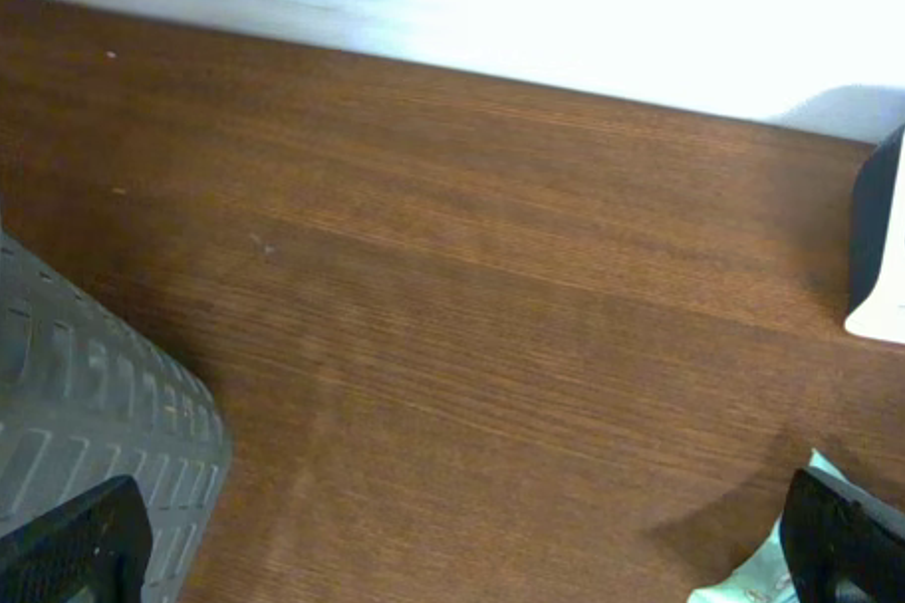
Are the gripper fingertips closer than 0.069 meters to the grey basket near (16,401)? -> no
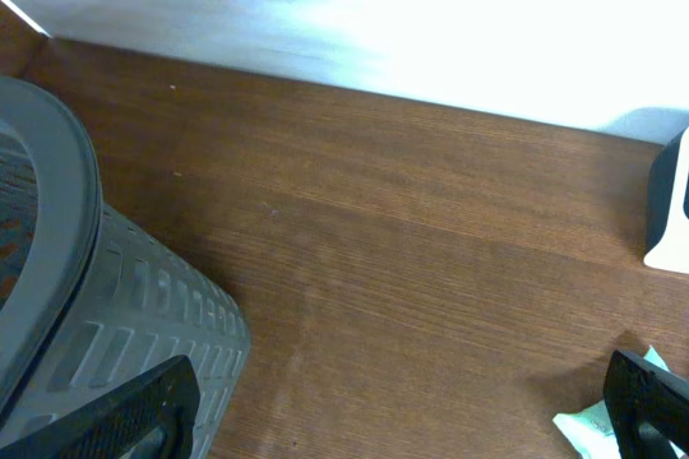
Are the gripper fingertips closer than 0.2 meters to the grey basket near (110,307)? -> yes
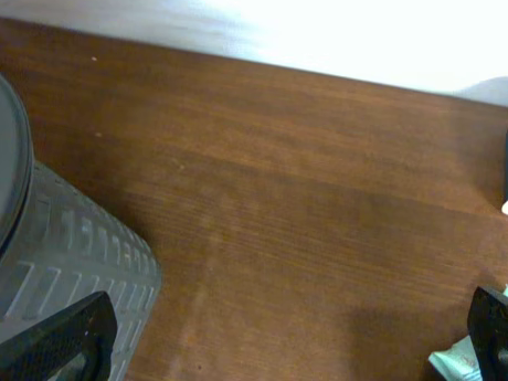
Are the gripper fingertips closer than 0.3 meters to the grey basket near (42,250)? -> yes
